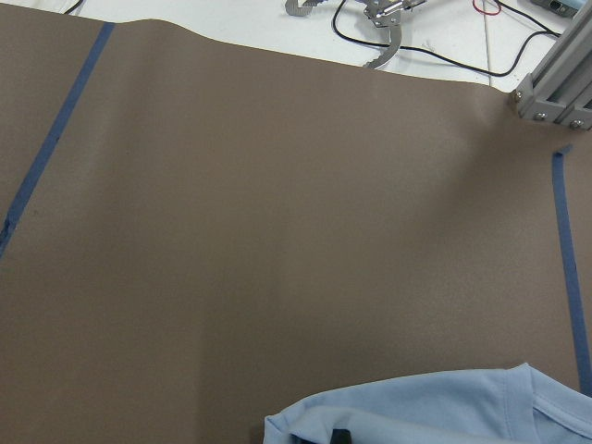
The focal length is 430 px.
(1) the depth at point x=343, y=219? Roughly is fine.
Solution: It's about 12 inches away.
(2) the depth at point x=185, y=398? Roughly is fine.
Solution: It's about 10 inches away.
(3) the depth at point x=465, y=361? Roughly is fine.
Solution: It's about 11 inches away.
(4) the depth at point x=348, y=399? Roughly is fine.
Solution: It's about 10 inches away.
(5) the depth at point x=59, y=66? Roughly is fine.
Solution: It's about 14 inches away.
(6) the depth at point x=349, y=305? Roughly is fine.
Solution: It's about 11 inches away.
